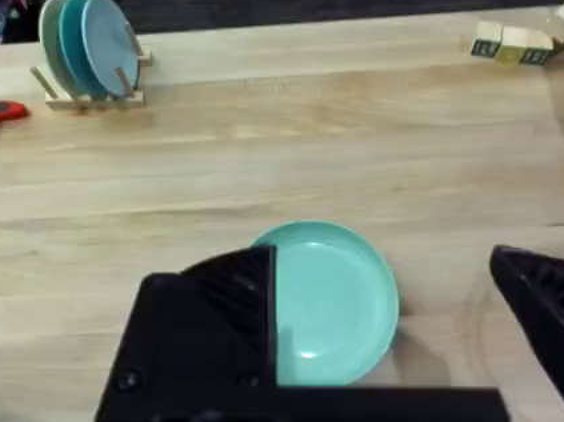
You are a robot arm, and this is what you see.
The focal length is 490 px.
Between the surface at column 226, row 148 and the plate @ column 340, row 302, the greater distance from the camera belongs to the surface at column 226, row 148.
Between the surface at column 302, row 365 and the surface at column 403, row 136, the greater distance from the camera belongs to the surface at column 403, row 136.
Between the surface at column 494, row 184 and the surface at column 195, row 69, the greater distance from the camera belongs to the surface at column 195, row 69.
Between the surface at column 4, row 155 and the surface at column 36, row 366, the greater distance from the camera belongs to the surface at column 4, row 155.
